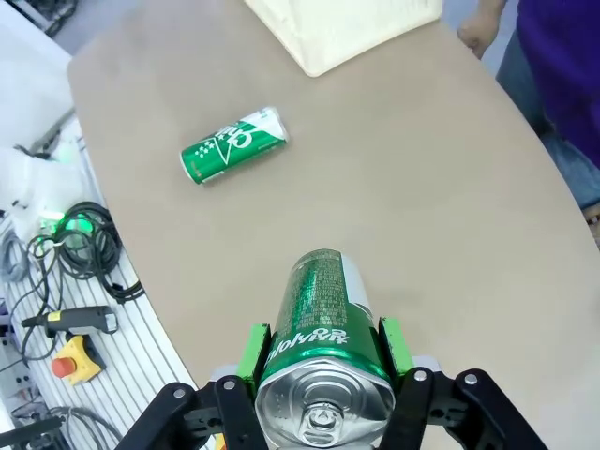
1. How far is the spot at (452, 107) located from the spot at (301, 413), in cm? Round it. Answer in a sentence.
The distance separating the spot at (452, 107) and the spot at (301, 413) is roughly 45 centimetres.
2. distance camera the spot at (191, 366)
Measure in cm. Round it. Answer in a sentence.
The range from the camera to the spot at (191, 366) is 42 centimetres.
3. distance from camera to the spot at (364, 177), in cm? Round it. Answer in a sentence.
The camera is separated from the spot at (364, 177) by 42 centimetres.
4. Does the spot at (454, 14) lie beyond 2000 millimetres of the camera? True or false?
False.
